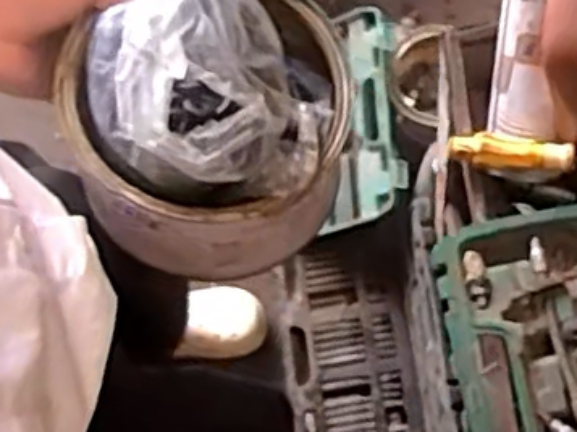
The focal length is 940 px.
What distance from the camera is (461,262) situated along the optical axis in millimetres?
694

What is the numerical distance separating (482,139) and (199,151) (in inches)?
12.71

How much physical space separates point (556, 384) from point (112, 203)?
349mm

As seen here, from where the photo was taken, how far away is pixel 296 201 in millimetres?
498

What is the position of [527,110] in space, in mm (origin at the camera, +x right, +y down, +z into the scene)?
(186, -82, 720)

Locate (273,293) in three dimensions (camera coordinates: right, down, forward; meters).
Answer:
(-0.021, 0.121, 1.481)

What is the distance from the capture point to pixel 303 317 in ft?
4.822

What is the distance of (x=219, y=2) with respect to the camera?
1.556 feet

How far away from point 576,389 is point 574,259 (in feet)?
0.337

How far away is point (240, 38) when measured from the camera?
0.489 m

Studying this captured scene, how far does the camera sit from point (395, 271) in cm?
139.3

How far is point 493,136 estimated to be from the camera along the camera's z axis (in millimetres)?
710

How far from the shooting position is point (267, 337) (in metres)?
1.468

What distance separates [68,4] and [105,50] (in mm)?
38

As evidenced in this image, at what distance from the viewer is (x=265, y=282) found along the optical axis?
1487 millimetres

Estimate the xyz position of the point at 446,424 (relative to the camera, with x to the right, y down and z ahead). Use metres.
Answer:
(0.218, 0.288, 1.276)
